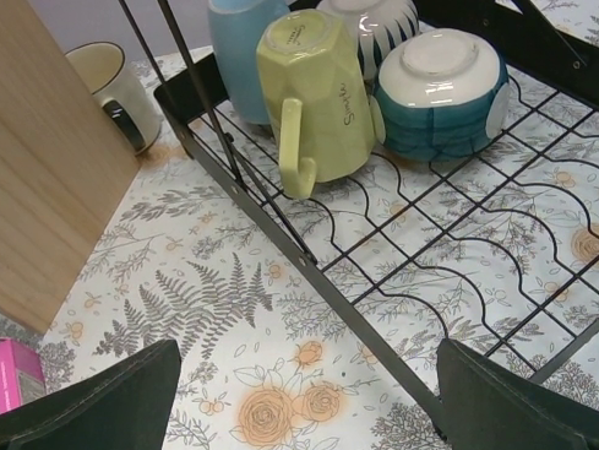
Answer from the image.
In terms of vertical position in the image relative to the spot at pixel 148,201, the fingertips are further down.
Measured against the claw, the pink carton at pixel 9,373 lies left.
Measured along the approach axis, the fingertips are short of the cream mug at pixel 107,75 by 37.2 centimetres.
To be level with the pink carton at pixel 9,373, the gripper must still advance 10.2 centimetres.
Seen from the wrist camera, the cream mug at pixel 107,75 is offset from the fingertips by 19.6 centimetres left.
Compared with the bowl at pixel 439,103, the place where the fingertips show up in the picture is lower.
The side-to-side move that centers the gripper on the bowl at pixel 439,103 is 9.7 centimetres right.
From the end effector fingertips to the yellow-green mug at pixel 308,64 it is 24.8 centimetres.
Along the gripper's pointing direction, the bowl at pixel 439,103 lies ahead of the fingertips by 25.7 centimetres.
